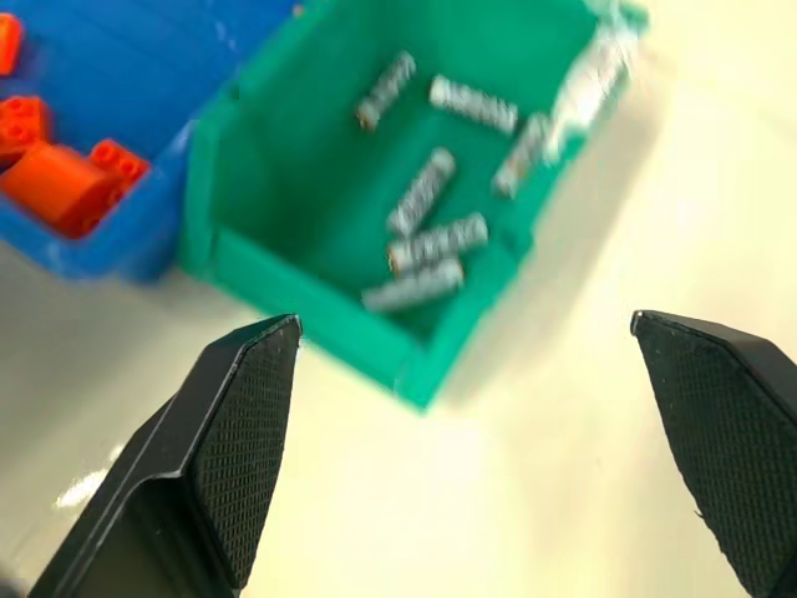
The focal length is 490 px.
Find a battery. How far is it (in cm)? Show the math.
Pixel: (452, 96)
Endpoints: (431, 88), (516, 121)
Size in pixels = sqrt((516 - 431)**2 + (121 - 88)**2) = 91 px
True size ~ 5.1 cm
Depth = focal length * true size / size in pixels = 490 * 5.1 / 91 = 27.5 cm
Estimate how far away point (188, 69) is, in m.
0.26
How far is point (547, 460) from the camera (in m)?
0.21
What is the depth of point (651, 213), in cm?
25.9
